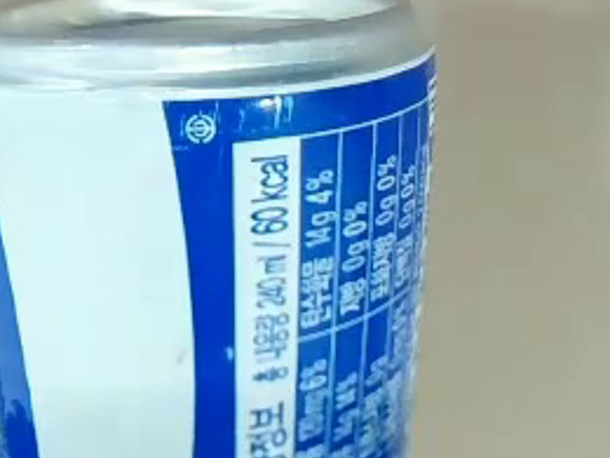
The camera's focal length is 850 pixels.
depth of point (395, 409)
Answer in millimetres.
95 millimetres.

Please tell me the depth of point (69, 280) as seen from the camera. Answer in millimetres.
78 millimetres.

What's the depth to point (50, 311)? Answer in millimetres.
79 millimetres.

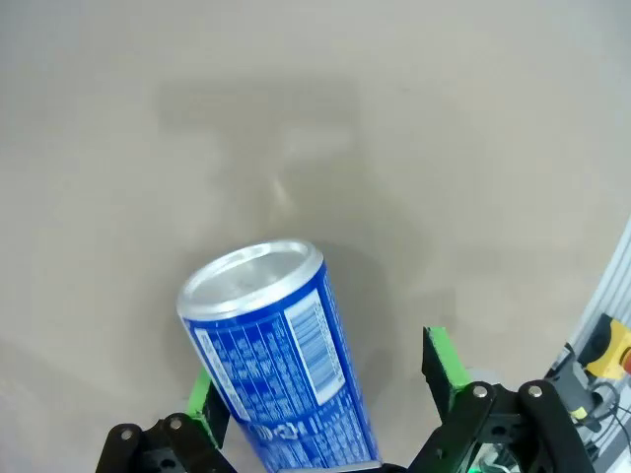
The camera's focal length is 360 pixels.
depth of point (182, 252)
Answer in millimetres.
141 millimetres.

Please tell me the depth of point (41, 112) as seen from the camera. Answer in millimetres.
114 millimetres.

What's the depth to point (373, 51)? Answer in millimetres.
131 millimetres.

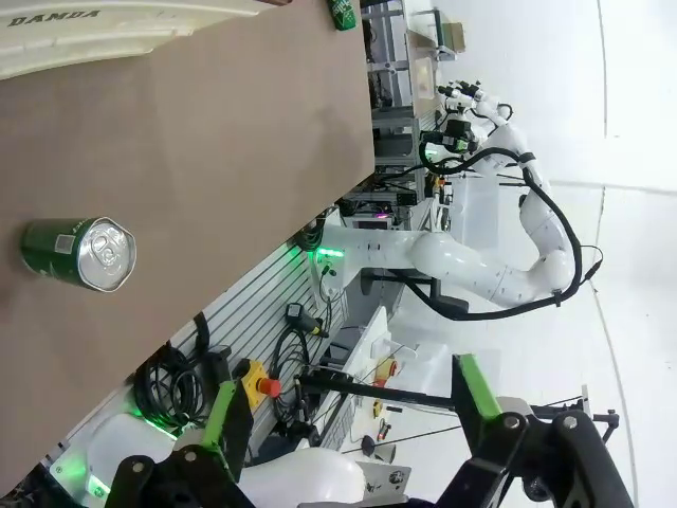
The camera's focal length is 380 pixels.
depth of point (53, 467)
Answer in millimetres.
380 millimetres.

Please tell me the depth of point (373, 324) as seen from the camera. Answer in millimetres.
1340 millimetres.

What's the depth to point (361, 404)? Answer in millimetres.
1268 millimetres.

